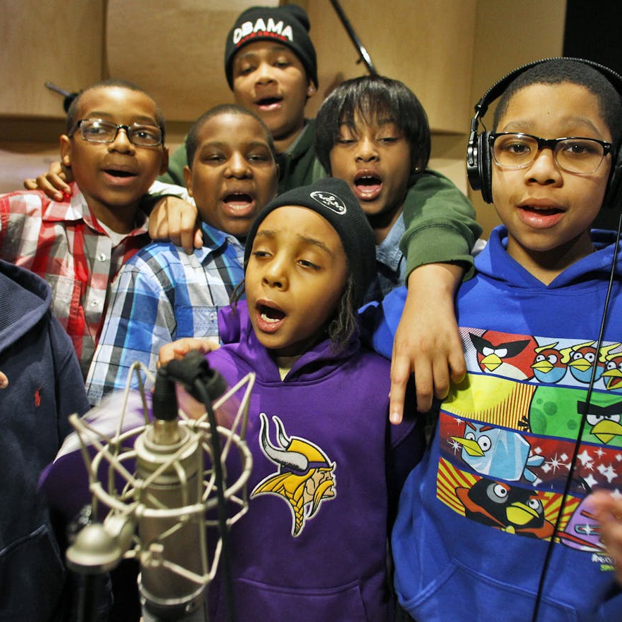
Report the point-to-point distance between the black eyeglasses with thick frames at [561, 148] and the red plaid shirt at [66, 257]. Use cm. Leave out the unit.
75.4
How long is the black eyeglasses with thick frames at [561, 148] at its longest point? Use cm. Leave out the unit.
12.6
What is the distance between the camera and the red plaid shirt at [66, 257]? Use cm. Leave out the unit.
111.3
Give the depth of the black eyeglasses with thick frames at [561, 148] relative to the camera. Use cm. Leave out the unit.
73.4
